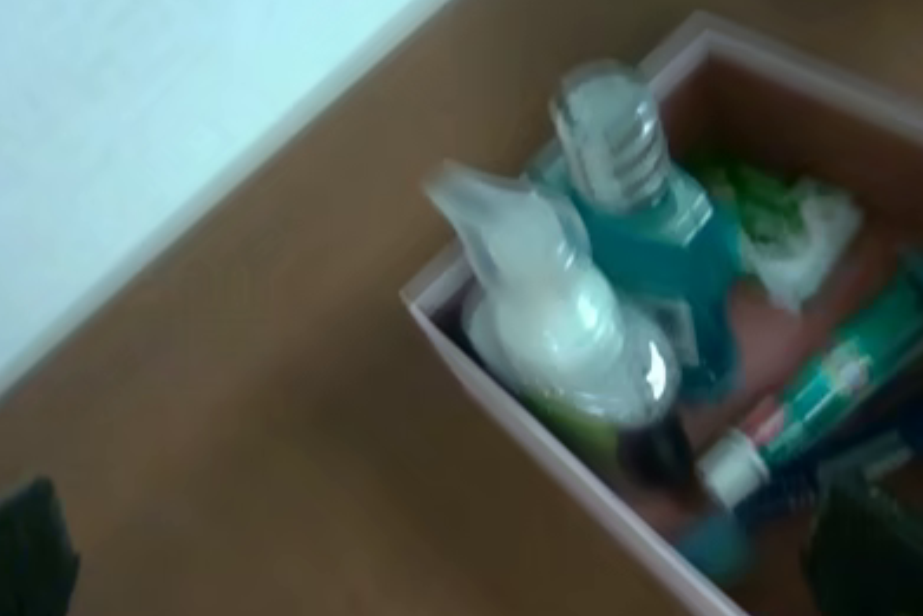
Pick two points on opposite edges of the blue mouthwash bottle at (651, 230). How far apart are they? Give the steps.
True size ≈ 4.4 cm
Opposite edges: (597, 264), (708, 195)
Size in pixels = √((708 − 597)² + (264 − 195)²) = 131 px
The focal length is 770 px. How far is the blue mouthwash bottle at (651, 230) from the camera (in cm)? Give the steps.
Depth = focal length × true size ÷ size in pixels = 770 × 4.4 ÷ 131 = 25.9 cm
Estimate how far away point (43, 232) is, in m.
0.474
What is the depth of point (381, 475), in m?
0.388
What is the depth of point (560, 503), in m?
0.351
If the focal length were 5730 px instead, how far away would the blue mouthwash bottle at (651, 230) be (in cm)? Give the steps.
Depth = focal length × true size ÷ size in pixels = 5730 × 4.4 ÷ 131 = 192.5 cm
